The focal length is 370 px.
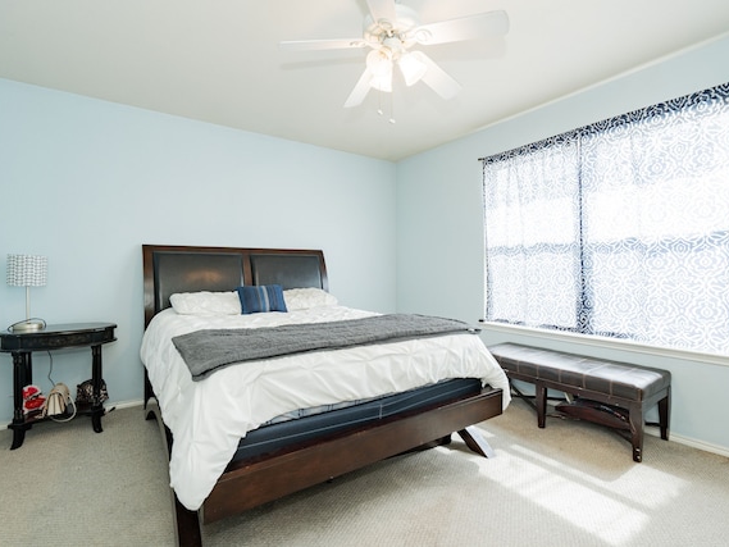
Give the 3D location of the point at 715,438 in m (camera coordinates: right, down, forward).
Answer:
(2.27, 1.07, 2.32)

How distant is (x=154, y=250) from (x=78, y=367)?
3.71 ft

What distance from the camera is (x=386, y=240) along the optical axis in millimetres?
4997

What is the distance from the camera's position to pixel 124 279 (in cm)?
335

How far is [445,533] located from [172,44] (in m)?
3.19

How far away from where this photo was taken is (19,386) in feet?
8.51

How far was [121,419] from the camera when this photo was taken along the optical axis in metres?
3.05

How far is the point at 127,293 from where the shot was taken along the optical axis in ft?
11.0

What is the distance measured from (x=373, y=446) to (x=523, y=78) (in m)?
2.81

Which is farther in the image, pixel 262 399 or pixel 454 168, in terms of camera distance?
pixel 454 168

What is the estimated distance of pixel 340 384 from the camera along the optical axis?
67.6 inches

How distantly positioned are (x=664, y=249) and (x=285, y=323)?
2752 millimetres

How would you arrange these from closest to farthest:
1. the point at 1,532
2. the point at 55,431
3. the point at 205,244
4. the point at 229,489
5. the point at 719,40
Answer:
1. the point at 229,489
2. the point at 1,532
3. the point at 719,40
4. the point at 55,431
5. the point at 205,244

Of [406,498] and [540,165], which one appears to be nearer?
[406,498]

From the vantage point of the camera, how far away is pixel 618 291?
110 inches

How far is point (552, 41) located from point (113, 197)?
11.9 ft

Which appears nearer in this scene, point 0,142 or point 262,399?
point 262,399

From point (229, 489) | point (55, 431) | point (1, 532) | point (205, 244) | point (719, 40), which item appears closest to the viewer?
point (229, 489)

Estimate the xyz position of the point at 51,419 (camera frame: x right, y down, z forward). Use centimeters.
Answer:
(-227, 106, 276)

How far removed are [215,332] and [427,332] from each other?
123 cm

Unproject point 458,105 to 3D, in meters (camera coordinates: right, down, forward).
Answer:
(0.84, -1.51, 3.30)

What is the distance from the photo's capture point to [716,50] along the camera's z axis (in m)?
2.31

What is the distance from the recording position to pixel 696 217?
7.83ft
